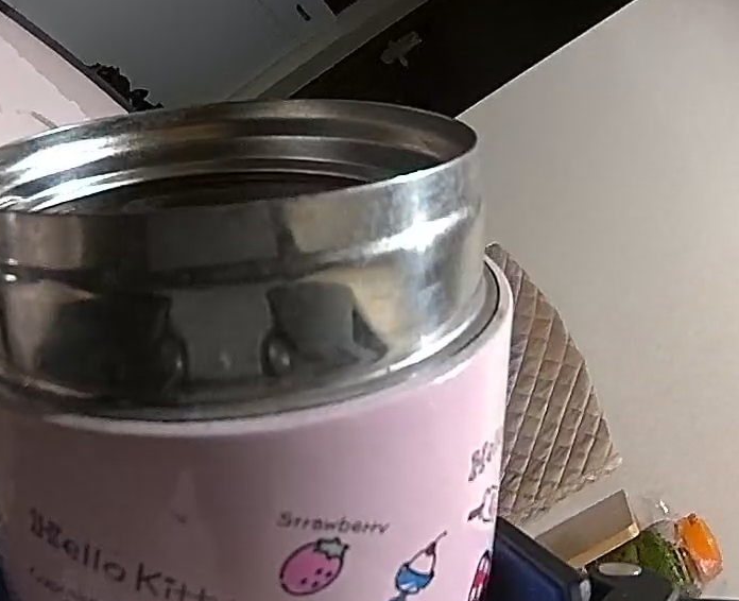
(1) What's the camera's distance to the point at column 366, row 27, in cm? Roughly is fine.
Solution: It's about 298 centimetres away.
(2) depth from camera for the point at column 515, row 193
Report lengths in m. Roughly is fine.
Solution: It's roughly 1.39 metres from the lens.
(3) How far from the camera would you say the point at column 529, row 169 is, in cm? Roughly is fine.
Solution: I'd say 139 centimetres.
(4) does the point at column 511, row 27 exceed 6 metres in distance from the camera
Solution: no
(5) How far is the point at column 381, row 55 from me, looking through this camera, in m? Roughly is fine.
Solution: Somewhere near 3.00 metres.
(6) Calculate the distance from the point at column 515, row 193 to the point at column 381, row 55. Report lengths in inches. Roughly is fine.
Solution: Best guess: 71 inches.
